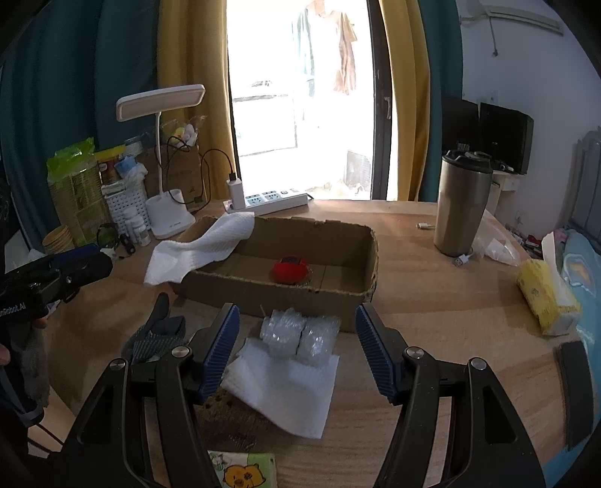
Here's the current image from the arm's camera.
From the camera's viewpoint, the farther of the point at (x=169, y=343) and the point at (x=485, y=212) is the point at (x=485, y=212).
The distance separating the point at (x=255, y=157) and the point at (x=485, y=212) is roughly one hundred thirty-four centimetres.
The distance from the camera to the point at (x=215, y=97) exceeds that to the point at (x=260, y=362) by thirty-one centimetres.
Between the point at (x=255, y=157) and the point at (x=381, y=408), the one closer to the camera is the point at (x=381, y=408).
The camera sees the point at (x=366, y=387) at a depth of eighteen centimetres.
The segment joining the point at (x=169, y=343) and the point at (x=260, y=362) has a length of ten centimetres.
